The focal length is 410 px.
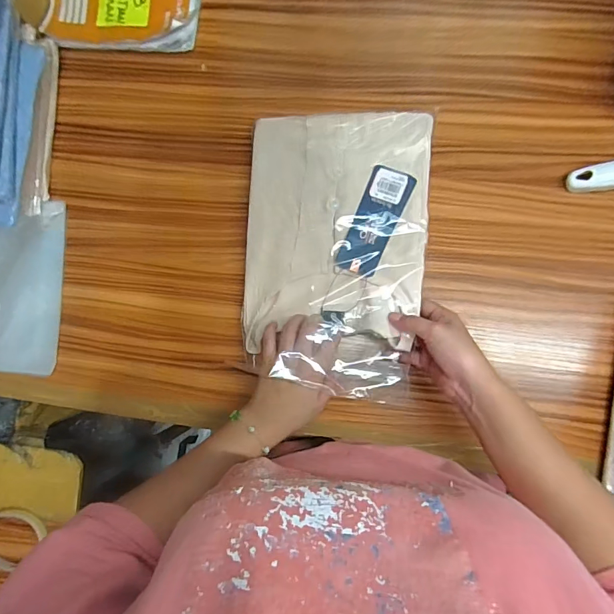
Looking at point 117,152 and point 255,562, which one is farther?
point 117,152

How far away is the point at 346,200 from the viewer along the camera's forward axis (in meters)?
0.487

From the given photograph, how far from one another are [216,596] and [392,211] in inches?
16.23

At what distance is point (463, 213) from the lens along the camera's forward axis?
518mm

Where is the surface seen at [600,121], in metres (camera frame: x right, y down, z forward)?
(0.331, -0.206, 0.528)

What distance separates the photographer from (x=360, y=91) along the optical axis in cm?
54.9

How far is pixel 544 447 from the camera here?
0.357 meters

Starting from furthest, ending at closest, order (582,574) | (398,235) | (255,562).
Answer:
(398,235) → (582,574) → (255,562)

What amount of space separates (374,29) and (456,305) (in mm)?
354

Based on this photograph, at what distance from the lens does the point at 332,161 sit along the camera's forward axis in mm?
496

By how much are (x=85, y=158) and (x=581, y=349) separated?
67.2 cm

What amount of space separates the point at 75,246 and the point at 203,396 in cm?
26.7

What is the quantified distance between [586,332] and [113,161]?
63.4 centimetres

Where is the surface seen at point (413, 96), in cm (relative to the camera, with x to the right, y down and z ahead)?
(12.3, -24.5, 53.5)

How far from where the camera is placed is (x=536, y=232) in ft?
1.711

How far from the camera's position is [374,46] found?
1.816 feet

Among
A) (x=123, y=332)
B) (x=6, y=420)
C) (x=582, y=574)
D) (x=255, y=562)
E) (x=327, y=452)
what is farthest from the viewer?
(x=6, y=420)

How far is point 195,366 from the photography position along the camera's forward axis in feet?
1.700

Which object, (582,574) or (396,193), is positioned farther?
(396,193)

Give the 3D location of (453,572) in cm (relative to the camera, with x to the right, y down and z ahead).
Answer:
(7.6, 14.0, 20.6)

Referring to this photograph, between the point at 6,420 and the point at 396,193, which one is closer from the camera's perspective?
the point at 396,193

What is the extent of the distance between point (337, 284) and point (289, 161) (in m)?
0.159

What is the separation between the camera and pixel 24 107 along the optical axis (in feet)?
1.575
